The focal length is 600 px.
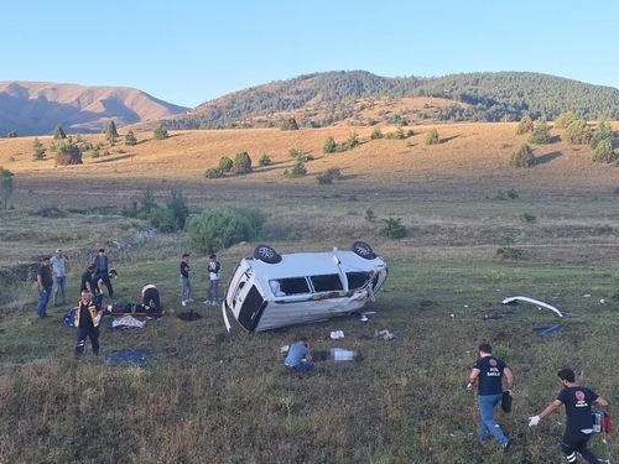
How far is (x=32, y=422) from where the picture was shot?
9.13m

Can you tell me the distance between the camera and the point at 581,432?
7.27m

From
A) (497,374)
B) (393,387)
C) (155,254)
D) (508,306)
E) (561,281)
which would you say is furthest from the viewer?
(155,254)

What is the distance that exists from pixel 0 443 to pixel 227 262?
17896 millimetres

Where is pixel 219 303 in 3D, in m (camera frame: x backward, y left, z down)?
(-17.98, 2.66, 2.13)

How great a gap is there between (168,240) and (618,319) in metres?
26.5

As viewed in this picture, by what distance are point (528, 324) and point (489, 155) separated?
67.3 metres

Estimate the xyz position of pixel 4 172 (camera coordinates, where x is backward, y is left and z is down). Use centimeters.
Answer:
(-5866, 2910, -567)

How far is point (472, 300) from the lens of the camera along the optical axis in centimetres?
1784

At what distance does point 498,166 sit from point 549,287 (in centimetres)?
5677

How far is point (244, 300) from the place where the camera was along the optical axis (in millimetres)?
14632

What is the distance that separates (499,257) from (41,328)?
19.2m

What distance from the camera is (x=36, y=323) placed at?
1610 centimetres

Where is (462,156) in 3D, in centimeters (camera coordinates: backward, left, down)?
(-7873, -2022, -999)

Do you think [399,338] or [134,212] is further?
[134,212]

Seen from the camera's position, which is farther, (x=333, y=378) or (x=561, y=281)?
(x=561, y=281)

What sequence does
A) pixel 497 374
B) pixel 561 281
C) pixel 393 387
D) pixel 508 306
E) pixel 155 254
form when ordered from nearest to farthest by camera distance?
pixel 497 374 → pixel 393 387 → pixel 508 306 → pixel 561 281 → pixel 155 254

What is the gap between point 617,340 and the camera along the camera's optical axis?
1326 cm

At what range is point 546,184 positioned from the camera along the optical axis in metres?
62.6

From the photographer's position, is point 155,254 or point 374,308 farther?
point 155,254

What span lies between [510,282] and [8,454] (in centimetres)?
1671

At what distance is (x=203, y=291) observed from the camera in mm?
20131

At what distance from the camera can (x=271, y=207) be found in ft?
157
